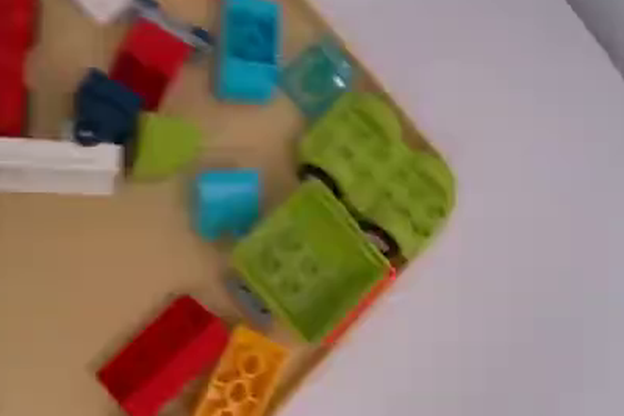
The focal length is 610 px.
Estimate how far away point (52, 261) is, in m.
0.323
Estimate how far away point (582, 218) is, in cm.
41.4
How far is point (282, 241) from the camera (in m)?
0.328
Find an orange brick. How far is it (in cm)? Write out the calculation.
Position in the image: (238, 391)
Opposite edges: (208, 378), (268, 407)
Size in the image = sqrt((268 - 208)^2 + (407 - 378)^2) = 67 px
True size: about 3.6 cm
Depth = focal length * true size / size in the image = 610 * 3.6 / 67 = 32.8 cm
